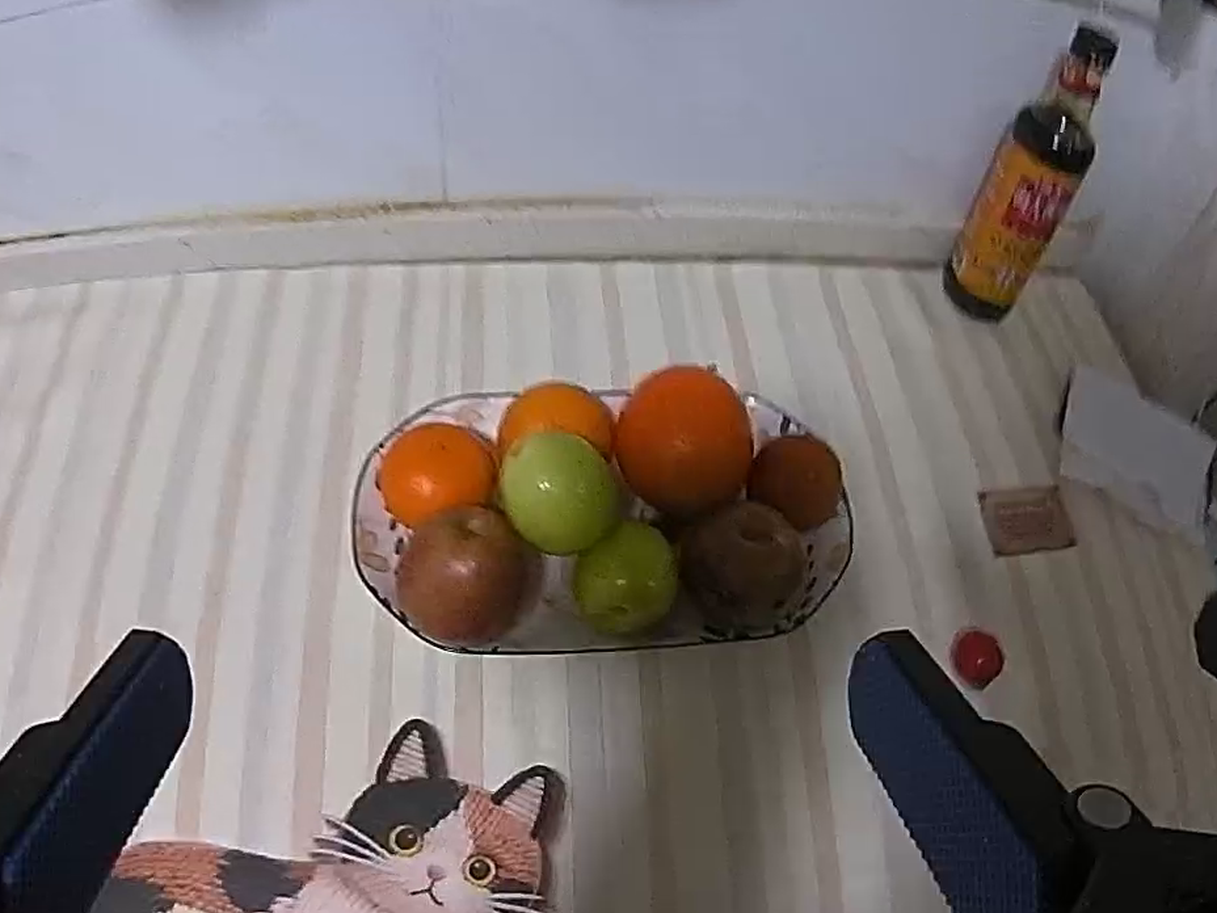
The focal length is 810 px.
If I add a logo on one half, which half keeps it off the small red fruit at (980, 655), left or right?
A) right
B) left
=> B
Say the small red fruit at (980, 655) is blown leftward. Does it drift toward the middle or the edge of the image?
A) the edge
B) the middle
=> B
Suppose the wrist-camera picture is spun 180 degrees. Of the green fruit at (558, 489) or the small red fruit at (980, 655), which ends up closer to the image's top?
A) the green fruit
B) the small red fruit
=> B
